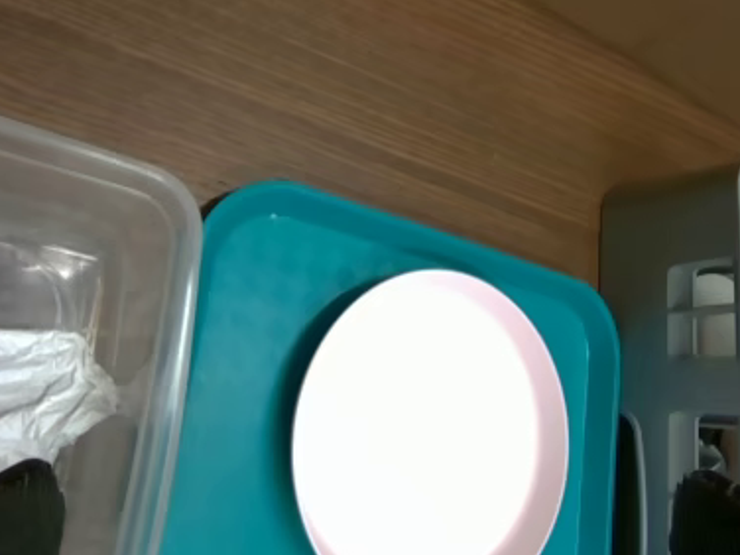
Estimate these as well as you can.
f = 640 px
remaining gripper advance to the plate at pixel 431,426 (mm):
219
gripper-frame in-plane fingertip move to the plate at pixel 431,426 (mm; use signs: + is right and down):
36, 170
